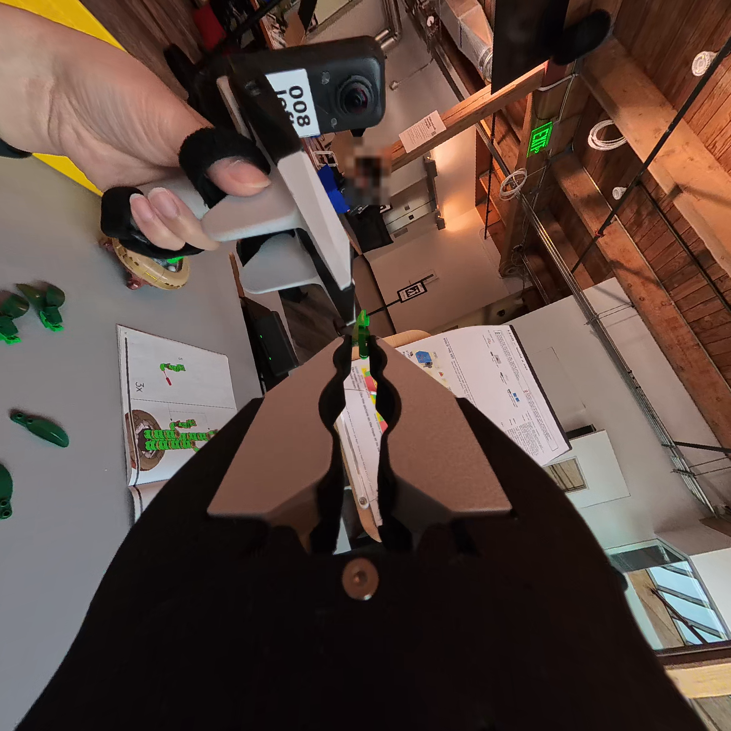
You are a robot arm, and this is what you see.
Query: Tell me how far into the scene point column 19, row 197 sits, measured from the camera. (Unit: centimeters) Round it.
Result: Judging by eye, point column 19, row 197 is 34 cm from the camera.
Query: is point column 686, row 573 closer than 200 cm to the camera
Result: nope
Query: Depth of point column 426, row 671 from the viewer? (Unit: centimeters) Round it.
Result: The camera sees point column 426, row 671 at a depth of 4 cm.
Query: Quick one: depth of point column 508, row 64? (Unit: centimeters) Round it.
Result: In camera coordinates, point column 508, row 64 has a depth of 270 cm.
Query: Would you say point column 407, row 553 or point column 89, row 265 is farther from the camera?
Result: Of point column 407, row 553 and point column 89, row 265, the one with the larger depth is point column 89, row 265.
